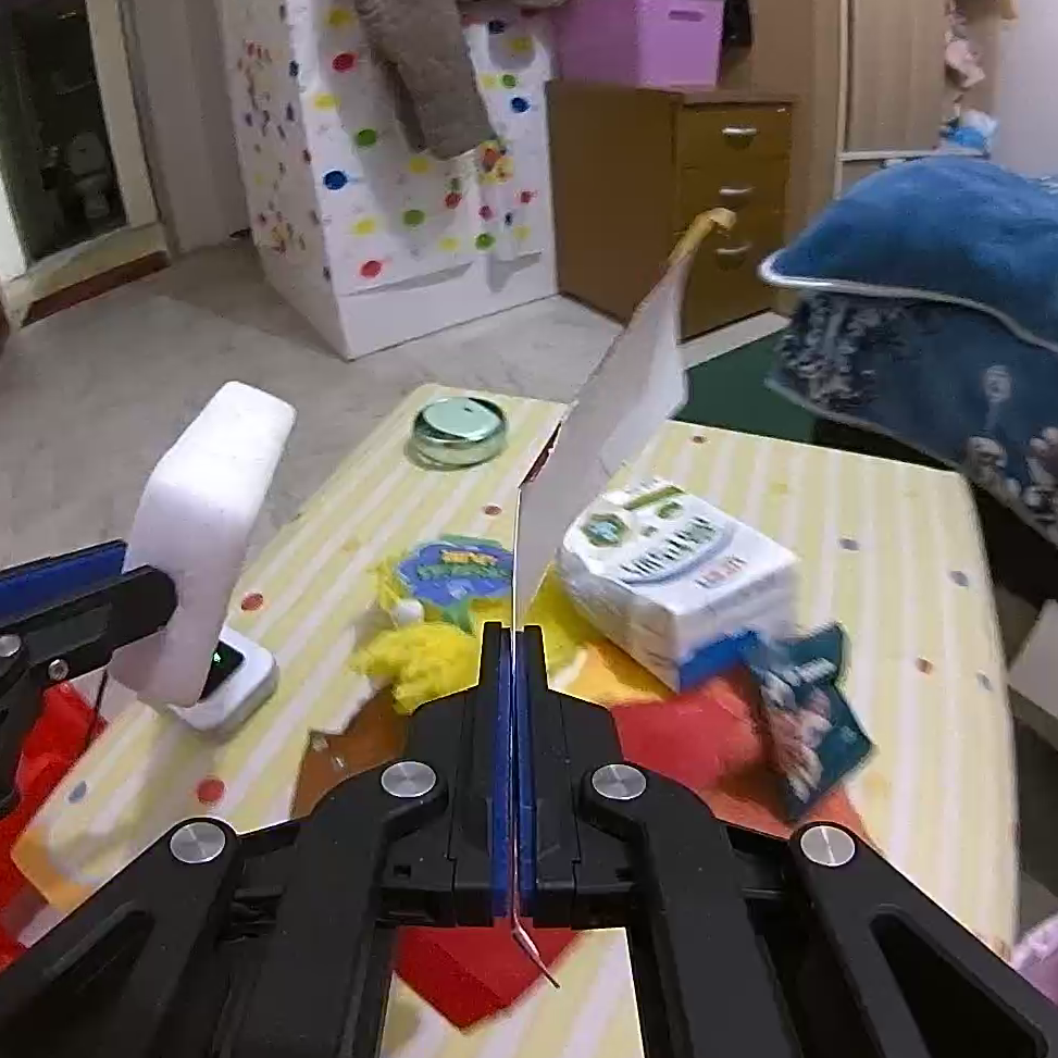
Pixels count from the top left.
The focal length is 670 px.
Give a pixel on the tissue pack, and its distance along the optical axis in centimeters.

(677, 581), 25 centimetres

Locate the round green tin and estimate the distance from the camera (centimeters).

(457, 435), 47 centimetres

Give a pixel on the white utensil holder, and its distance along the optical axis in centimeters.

not in the image

